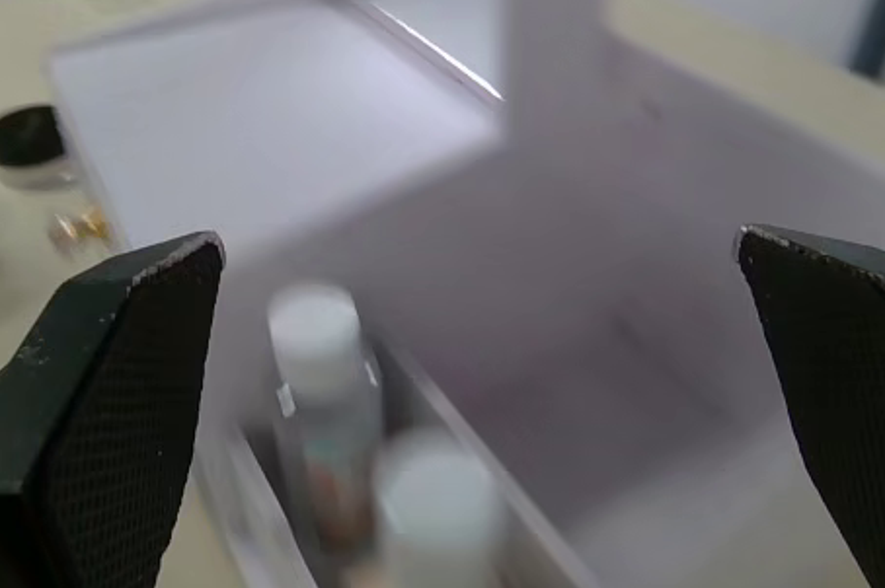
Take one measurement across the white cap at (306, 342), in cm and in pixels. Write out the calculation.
Real size: about 2.1 cm
Edge pixels: (274, 348), (359, 334)
Apparent size = sqrt((359 - 274)^2 + (348 - 334)^2) = 86 px
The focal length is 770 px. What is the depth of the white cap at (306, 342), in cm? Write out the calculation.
Distance = focal length * real size / apparent size = 770 * 2.1 / 86 = 18.8 cm
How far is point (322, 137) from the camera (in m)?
0.24
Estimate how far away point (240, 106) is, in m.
0.27
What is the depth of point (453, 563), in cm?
14.4
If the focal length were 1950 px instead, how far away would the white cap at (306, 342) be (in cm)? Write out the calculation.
Distance = focal length * real size / apparent size = 1950 * 2.1 / 86 = 47.6 cm
